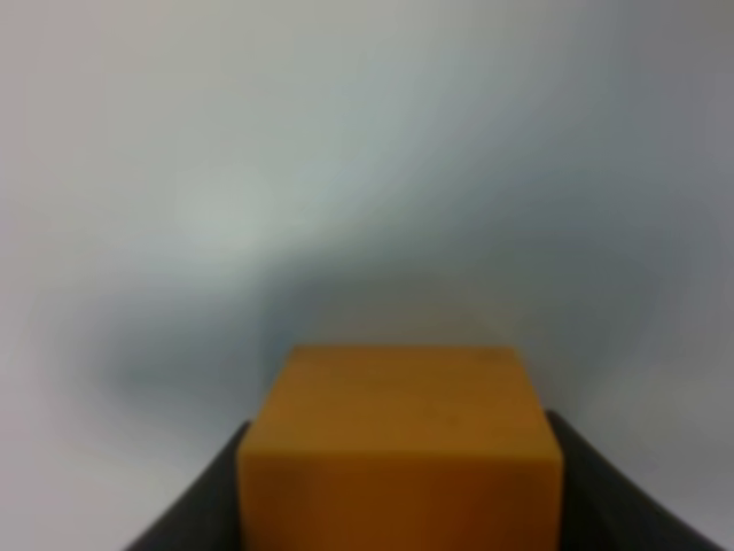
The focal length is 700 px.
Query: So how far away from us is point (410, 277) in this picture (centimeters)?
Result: I'd say 12 centimeters.
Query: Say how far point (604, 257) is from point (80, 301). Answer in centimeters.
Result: Estimated: 9 centimeters.
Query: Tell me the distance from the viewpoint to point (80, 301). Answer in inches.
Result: About 5 inches from the camera.
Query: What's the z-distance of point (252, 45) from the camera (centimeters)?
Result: The camera is 11 centimeters from point (252, 45).
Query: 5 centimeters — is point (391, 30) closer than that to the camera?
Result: nope
